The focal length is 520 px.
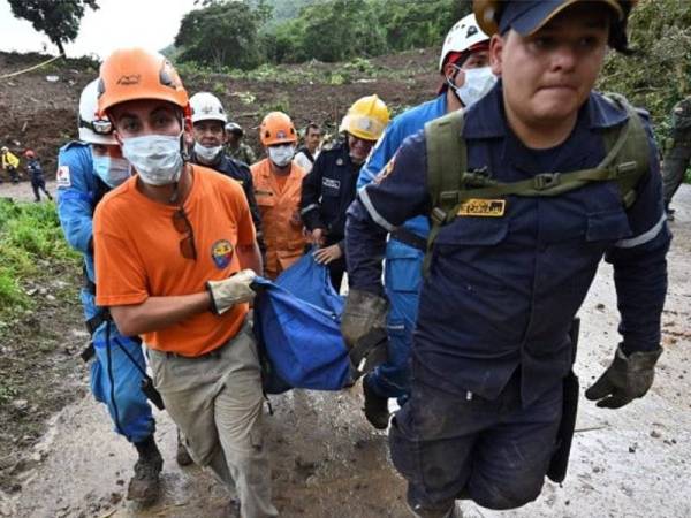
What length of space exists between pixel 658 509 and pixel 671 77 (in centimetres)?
815

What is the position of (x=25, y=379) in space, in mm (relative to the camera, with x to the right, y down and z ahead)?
(-2489, 937, 4070)

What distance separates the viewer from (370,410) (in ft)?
10.0

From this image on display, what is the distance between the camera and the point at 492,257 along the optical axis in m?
1.55

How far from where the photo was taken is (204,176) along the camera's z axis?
2.23m

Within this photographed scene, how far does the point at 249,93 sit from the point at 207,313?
72.6 feet

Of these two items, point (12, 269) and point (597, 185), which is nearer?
point (597, 185)

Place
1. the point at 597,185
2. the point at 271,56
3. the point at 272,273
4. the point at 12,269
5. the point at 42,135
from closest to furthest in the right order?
the point at 597,185 < the point at 272,273 < the point at 12,269 < the point at 42,135 < the point at 271,56

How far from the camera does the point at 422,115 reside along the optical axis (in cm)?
240

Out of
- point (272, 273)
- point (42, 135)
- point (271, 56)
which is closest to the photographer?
point (272, 273)

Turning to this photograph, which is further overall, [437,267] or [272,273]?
[272,273]

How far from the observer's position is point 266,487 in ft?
7.30

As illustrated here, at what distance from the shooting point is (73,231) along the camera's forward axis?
2461 millimetres

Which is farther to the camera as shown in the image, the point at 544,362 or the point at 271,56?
the point at 271,56

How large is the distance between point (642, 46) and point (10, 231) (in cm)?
1006

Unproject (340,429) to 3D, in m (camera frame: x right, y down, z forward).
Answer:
(-0.03, 1.07, 3.28)

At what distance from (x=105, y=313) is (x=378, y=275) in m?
1.42

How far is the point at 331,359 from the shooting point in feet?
7.86

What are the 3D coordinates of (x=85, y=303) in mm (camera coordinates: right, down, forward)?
(-1356, 231, 2729)

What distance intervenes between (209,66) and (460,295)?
132ft

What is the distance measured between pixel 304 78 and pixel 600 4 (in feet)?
92.6

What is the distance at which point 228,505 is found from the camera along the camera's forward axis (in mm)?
2707

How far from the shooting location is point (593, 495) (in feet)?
8.44
